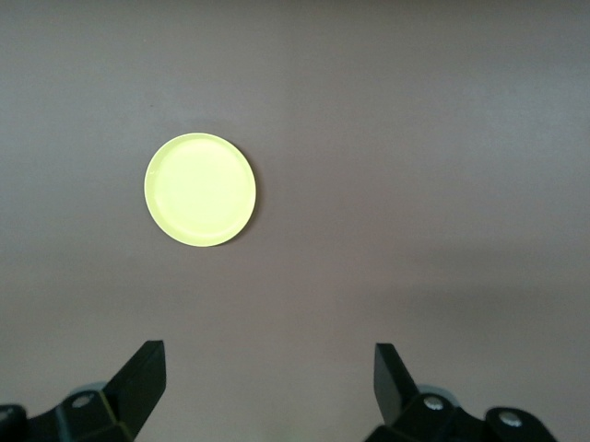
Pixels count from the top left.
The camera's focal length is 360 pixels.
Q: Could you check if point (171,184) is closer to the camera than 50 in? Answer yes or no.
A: Yes.
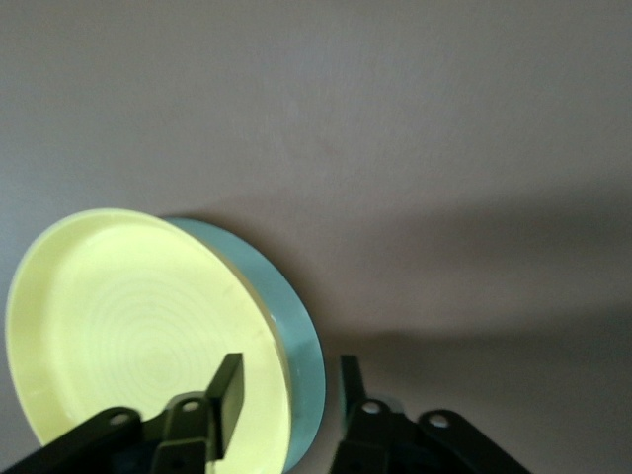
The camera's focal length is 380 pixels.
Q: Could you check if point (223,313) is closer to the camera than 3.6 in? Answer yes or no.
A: No.
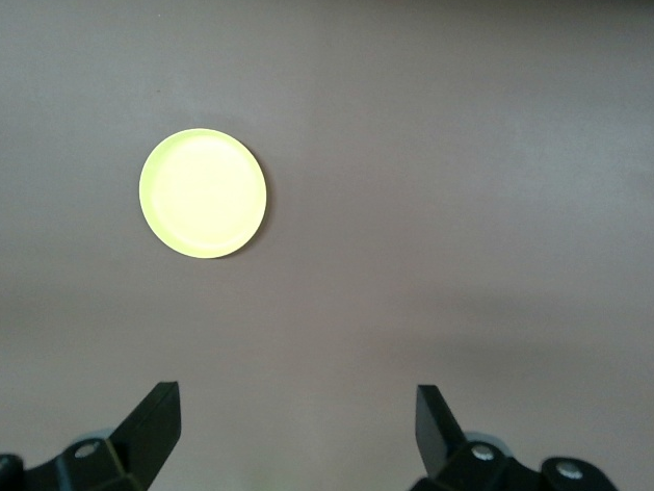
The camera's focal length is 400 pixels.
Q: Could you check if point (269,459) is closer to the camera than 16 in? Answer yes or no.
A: No.
